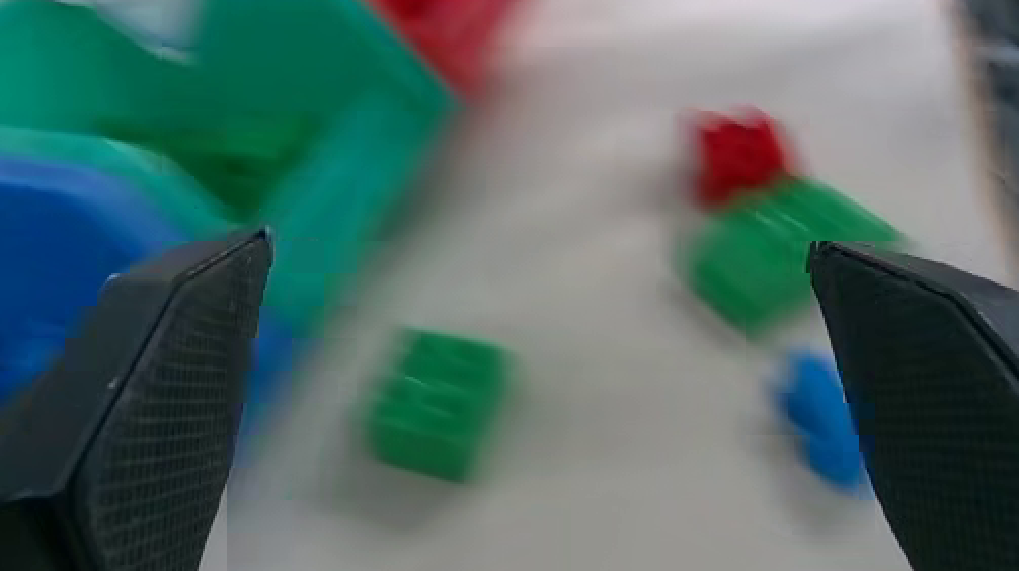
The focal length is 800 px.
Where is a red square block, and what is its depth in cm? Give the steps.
Position in the image: (740, 152)
Endpoints: (695, 163), (790, 155)
Apparent size = sqrt((790 - 695)^2 + (163 - 155)^2) = 95 px
Actual size: about 3.4 cm
Depth = focal length * actual size / apparent size = 800 * 3.4 / 95 = 28.6 cm
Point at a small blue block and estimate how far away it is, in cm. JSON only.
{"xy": [813, 401], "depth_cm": 20.2}
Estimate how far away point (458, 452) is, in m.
0.197
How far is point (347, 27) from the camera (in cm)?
28.0
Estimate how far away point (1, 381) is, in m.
0.224
